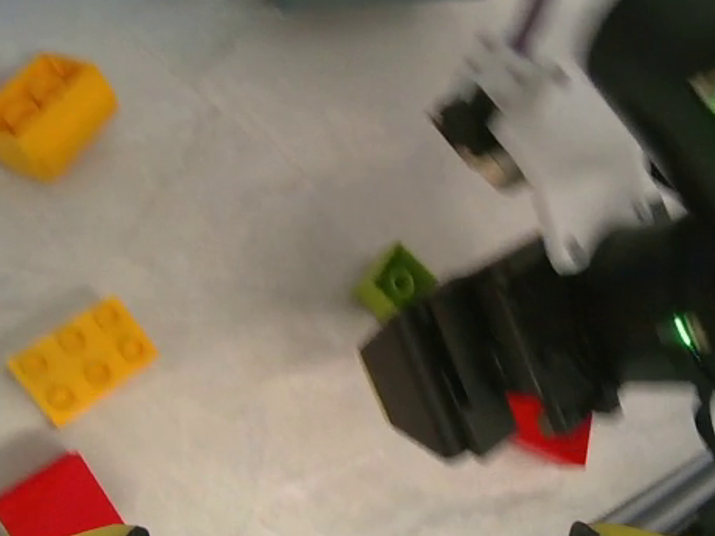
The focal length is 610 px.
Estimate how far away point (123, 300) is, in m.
0.267
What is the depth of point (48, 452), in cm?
24.1
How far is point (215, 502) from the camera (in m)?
0.269
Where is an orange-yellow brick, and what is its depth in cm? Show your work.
Pixel: (39, 112)
Opposite edges: (13, 78), (78, 154)
Span in pixels = √((78 − 13)² + (154 − 78)²) = 100 px
Physical span ≈ 4.0 cm
Depth = focal length × physical span / span in pixels = 610 × 4.0 / 100 = 24.4 cm
